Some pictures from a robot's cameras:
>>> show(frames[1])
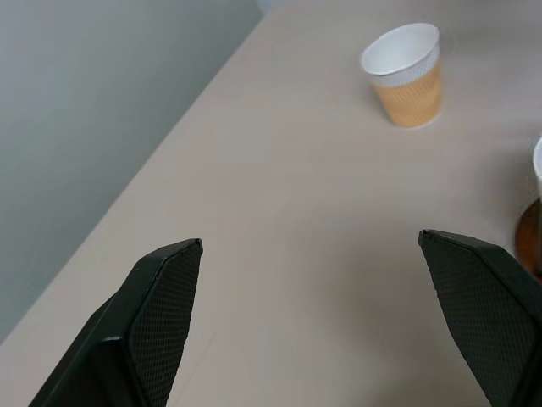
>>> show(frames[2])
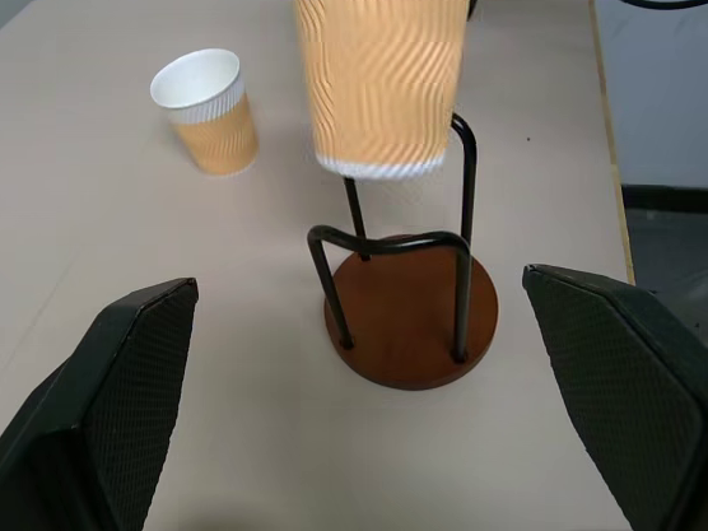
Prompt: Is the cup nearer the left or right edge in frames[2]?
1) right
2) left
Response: 2

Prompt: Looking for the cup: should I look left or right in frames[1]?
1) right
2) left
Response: 1

